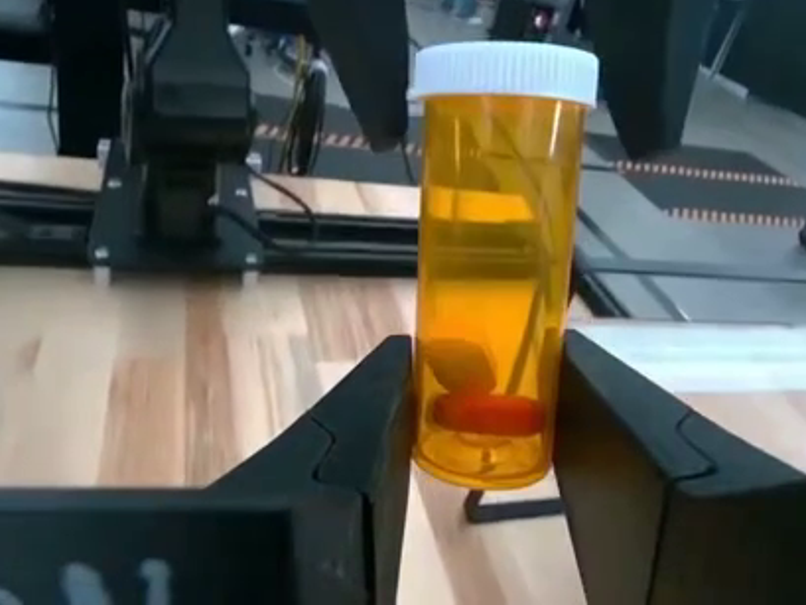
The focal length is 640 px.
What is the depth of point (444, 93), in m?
0.090
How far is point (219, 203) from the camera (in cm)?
52.5
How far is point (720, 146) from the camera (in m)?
4.115
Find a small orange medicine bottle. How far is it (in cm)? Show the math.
Pixel: (509, 93)
Opposite edges: (469, 485), (509, 41)
Size in pixels = √((509 − 469)² + (485 − 41)²) = 446 px
True size ≈ 6.3 cm
Depth = focal length × true size / size in pixels = 640 × 6.3 / 446 = 9.0 cm
